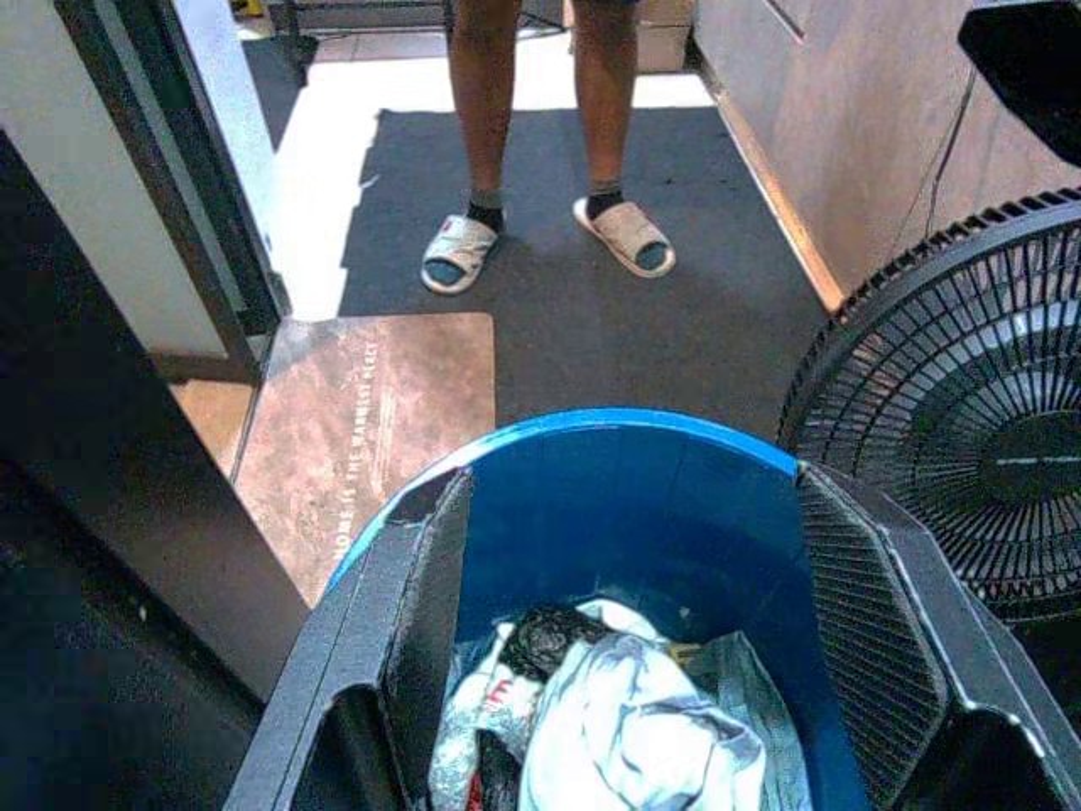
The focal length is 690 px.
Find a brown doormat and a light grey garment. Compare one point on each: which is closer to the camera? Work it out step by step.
Brown doormat: pixel (365, 397), depth ≈ 108.0 cm
Light grey garment: pixel (629, 735), depth ≈ 41.7 cm
Compare the depths: 41.7 < 108.0
Answer: light grey garment
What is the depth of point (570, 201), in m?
1.450
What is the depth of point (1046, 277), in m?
0.401
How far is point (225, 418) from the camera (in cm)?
106.2
